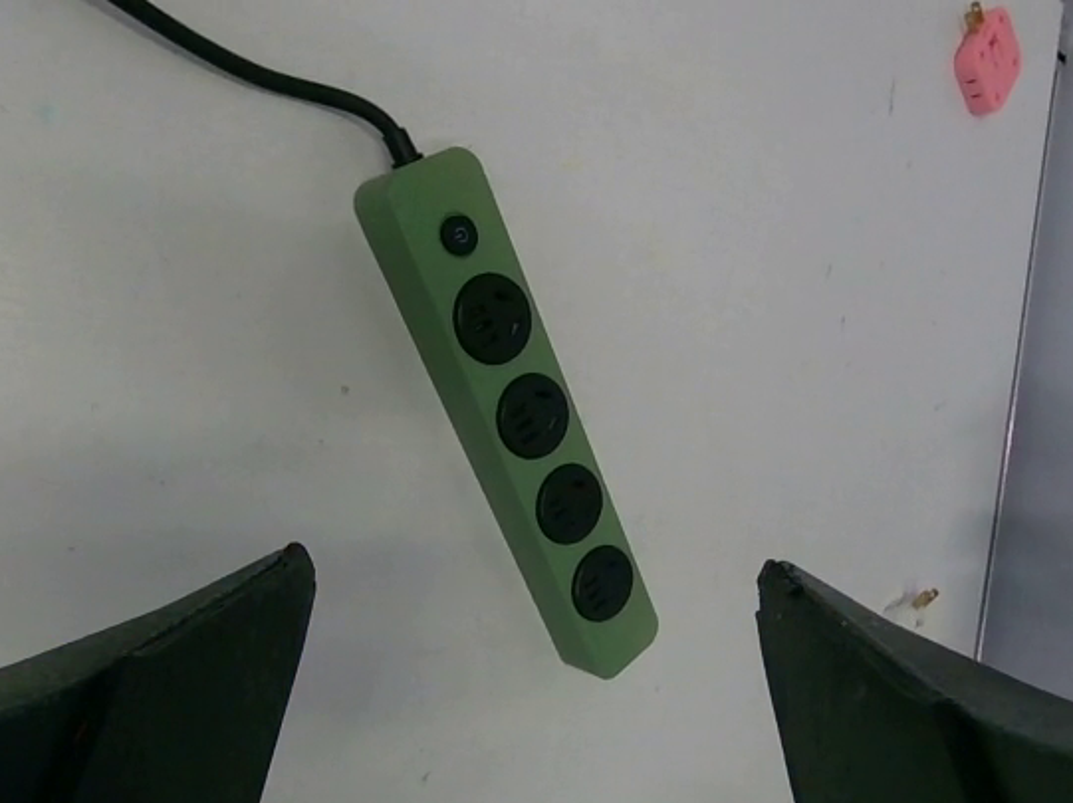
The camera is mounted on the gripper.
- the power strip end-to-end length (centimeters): 24.4
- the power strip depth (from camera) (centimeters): 29.5
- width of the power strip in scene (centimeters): 5.0
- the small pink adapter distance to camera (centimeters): 56.6
